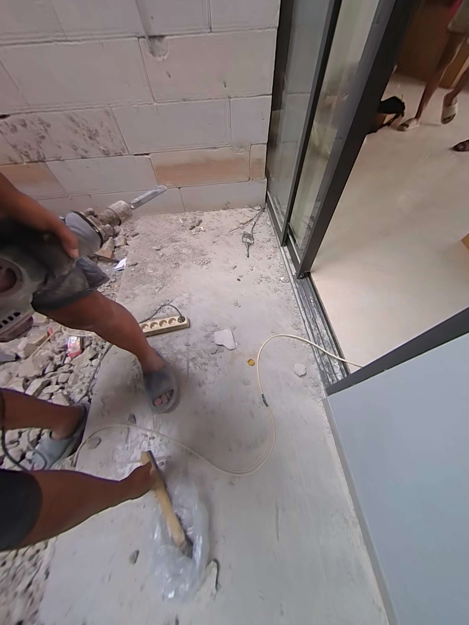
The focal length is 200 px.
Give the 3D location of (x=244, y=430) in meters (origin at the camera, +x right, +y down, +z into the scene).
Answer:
(0.038, 0.451, 0.775)

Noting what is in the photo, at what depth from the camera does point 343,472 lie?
0.706 metres

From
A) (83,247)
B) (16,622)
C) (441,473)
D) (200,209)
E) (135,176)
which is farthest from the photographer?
(200,209)

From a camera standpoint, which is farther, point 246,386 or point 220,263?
point 220,263

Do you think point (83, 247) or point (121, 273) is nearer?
point (83, 247)

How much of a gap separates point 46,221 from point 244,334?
2.555 ft

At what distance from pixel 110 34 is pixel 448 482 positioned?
2.323 meters

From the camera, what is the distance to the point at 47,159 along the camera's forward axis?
1197mm

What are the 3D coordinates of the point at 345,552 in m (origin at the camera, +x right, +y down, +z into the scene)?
(0.336, 0.730, 0.615)

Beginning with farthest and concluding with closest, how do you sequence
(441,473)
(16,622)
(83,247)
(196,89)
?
(196,89), (441,473), (16,622), (83,247)

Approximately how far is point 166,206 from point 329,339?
1.394 meters

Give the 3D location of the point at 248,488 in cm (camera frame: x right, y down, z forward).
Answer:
(4.8, 58.7, 67.7)

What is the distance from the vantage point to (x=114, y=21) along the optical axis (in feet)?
2.724

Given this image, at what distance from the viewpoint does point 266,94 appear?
1.034 meters

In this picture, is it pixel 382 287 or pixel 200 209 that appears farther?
pixel 200 209

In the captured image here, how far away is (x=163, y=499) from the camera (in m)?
0.670

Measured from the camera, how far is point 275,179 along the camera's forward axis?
1.405 meters

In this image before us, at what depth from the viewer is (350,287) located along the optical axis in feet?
3.509

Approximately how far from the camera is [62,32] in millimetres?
841

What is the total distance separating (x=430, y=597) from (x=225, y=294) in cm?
119.8

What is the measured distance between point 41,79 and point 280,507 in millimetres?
2014

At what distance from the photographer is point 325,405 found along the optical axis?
0.807 m

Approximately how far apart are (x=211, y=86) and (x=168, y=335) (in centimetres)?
124.2
